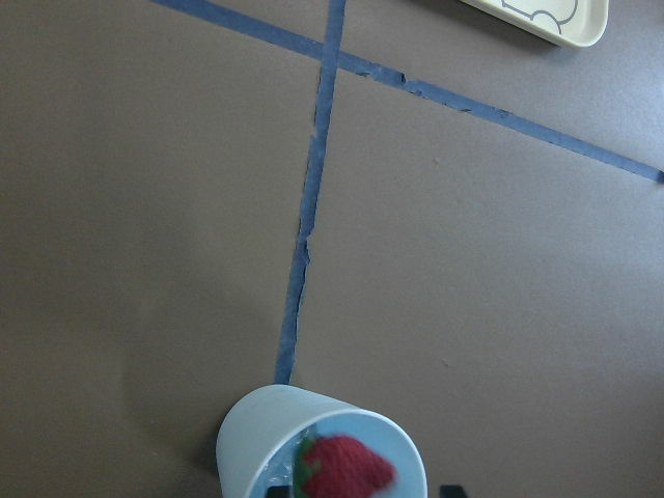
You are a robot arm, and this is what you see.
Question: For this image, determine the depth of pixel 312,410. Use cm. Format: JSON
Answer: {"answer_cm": 18}

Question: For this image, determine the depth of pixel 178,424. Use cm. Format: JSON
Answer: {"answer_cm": 23}

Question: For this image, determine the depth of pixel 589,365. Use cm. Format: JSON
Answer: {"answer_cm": 36}

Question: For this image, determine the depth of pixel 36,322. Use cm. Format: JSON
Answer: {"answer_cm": 21}

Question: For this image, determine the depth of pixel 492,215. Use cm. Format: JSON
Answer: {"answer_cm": 32}

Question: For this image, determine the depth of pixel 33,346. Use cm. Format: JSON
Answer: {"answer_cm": 21}

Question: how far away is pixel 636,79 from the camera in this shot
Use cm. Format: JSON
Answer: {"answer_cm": 38}

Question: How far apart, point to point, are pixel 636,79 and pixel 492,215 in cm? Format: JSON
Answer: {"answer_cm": 19}

